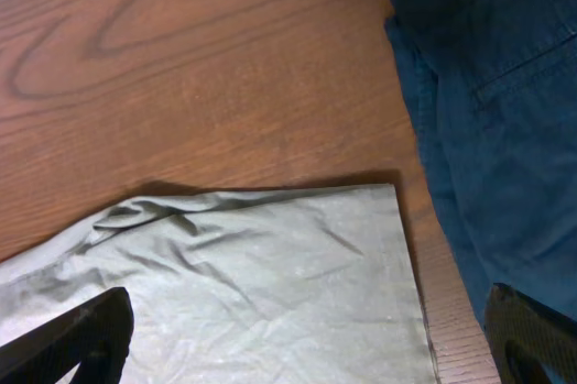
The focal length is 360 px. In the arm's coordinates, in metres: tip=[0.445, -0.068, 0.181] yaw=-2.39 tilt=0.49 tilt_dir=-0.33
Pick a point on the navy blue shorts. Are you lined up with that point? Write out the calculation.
Navy blue shorts: pixel (530, 61)
Going straight down, the gripper lands at: (365, 230)
Error right in the picture: about 0.108 m
Error up in the picture: about 0.117 m
Picture right, in the arm's axes = (cos(yaw), sin(yaw)) = (cos(-2.39), sin(-2.39)) = (-0.731, -0.683)
Picture up, in the arm's axes = (-sin(yaw), cos(yaw)) = (0.683, -0.731)
Move = error right * picture right + error up * picture up = 0.108 * (-0.731, -0.683) + 0.117 * (0.683, -0.731) = (0.001, -0.159) m
New position = tip + move = (0.445, -0.068) + (0.001, -0.159) = (0.446, -0.227) m
Distance to move = sqrt(0.001^2 + (-0.159)^2) = 0.159 m
Lined up (within 0.02 m)? 0.159 >= 0.02, so no
